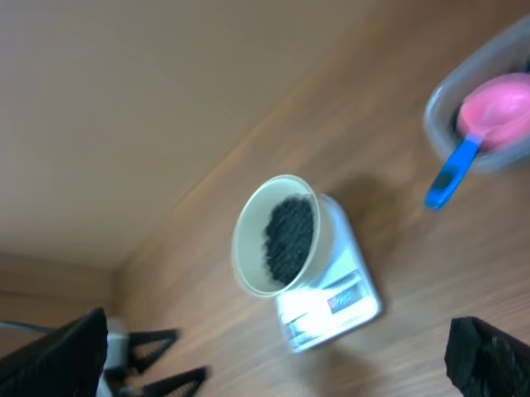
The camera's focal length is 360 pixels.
Tell me the sideways offset of the blue handle near column 456, row 166 relative to the end effector.
=> 6.8 inches to the right, roughly.
How far must the arm move sideways so the gripper is aligned with the pink scoop near column 501, row 113?
=> From here, 8.9 inches to the right.
Is the separation between the white bowl near column 285, row 185 and the tool tip below 9 inches? Yes or no?
=> No.
how far to the scale near column 329, row 307 from the fingertips
=> That's about 16.9 inches.
how far is the blue handle near column 456, row 166 in front of gripper along the direction its pointing
=> 10.7 inches from the fingertips.
How much does the wrist need to advance for the fingertips to be even with the pink scoop near column 501, row 113?
=> Around 12.2 inches forward.
